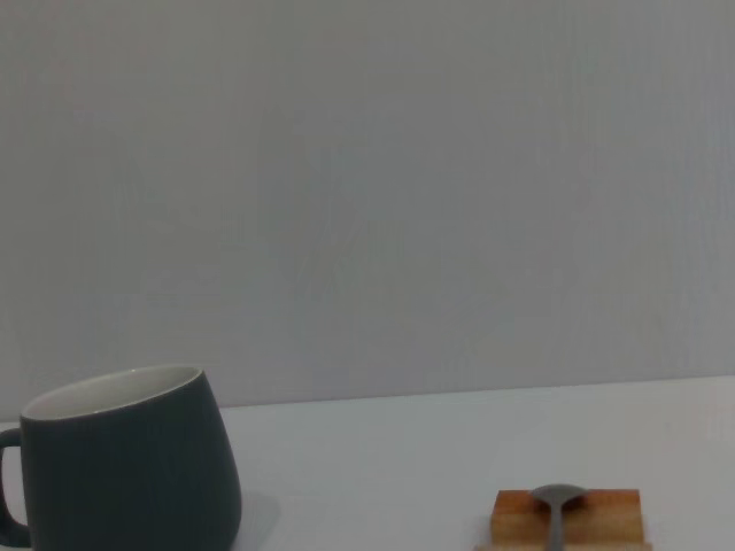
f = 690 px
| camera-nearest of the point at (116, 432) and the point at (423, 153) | point at (116, 432) |
